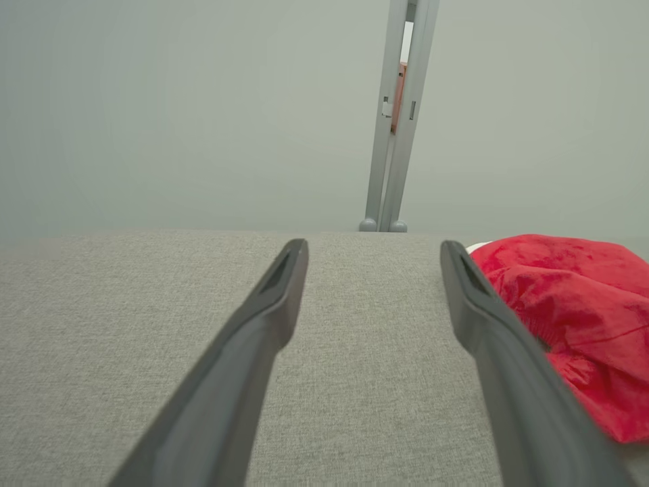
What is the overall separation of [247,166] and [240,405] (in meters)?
0.660

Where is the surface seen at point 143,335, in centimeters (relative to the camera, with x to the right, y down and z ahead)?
(-13.6, 7.0, 26.6)

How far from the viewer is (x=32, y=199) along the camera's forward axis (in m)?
0.689

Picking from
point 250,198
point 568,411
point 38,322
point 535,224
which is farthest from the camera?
point 535,224

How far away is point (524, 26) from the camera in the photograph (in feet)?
1.834

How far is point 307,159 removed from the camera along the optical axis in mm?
682

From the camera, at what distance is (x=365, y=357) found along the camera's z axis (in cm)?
24.8

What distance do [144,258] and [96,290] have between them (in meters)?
0.059

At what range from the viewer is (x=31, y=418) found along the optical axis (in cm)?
20.9

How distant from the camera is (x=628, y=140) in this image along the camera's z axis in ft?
2.234

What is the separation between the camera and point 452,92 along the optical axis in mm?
616

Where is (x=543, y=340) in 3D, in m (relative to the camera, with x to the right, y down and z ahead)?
(0.162, 0.072, 0.226)

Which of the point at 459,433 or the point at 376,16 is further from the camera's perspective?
the point at 376,16

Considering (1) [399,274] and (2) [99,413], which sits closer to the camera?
(2) [99,413]

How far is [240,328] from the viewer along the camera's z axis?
2.91 inches

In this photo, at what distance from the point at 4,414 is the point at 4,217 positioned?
27.04 inches

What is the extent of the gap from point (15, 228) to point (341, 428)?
834 mm

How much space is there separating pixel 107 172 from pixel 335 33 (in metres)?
0.507

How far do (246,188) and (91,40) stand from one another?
346mm

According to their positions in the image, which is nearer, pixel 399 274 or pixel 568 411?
pixel 568 411

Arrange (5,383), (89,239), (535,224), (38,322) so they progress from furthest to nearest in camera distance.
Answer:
(535,224), (89,239), (38,322), (5,383)

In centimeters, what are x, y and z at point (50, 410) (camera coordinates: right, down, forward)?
(-16.6, 10.2, 21.3)

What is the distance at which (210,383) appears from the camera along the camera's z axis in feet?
0.208
